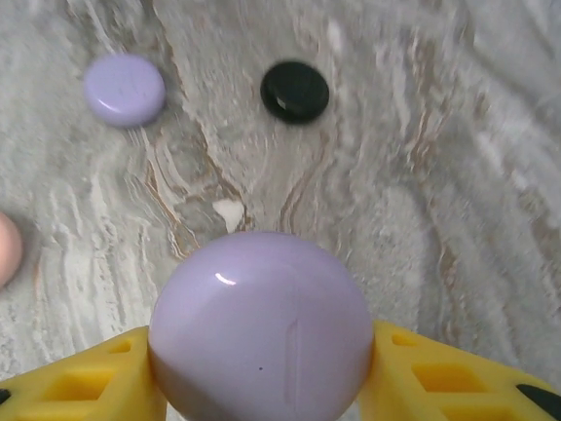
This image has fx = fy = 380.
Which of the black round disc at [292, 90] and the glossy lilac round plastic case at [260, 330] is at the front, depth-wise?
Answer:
The glossy lilac round plastic case.
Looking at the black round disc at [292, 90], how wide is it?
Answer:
4.8 cm.
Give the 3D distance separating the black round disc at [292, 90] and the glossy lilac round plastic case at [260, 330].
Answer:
21.0 cm.
